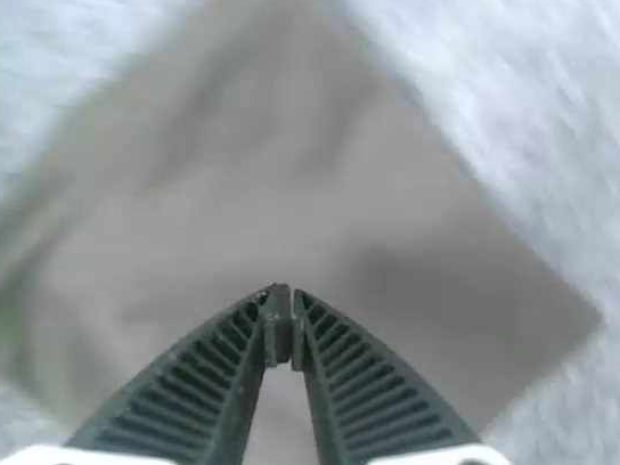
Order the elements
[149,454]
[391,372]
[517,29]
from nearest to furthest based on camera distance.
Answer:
[149,454] < [391,372] < [517,29]

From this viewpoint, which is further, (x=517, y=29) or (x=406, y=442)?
(x=517, y=29)

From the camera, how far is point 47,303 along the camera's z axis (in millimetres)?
182

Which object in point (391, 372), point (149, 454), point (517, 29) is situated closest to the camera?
point (149, 454)

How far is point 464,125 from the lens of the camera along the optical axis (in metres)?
0.180

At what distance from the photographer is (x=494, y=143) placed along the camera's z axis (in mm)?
182

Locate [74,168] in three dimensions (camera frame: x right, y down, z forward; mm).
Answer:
(-79, -22, 175)

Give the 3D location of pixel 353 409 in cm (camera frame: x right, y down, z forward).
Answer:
(0.8, 3.1, 9.1)

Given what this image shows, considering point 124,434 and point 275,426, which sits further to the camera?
point 275,426

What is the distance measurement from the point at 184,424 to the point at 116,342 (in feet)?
0.363

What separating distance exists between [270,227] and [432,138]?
6.5cm

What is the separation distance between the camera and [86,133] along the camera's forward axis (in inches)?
6.82

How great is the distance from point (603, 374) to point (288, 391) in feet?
0.397

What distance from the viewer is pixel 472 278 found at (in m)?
0.189

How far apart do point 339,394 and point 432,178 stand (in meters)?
0.106

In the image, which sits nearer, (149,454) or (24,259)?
(149,454)

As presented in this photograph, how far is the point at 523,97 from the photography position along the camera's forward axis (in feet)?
0.589

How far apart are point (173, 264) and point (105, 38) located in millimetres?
78

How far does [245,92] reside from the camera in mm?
174

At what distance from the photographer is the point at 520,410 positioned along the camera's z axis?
198mm

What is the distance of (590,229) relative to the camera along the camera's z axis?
189mm

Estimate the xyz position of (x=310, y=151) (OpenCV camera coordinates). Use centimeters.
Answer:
(0.0, -2.8, 17.8)

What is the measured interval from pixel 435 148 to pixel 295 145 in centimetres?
5.0
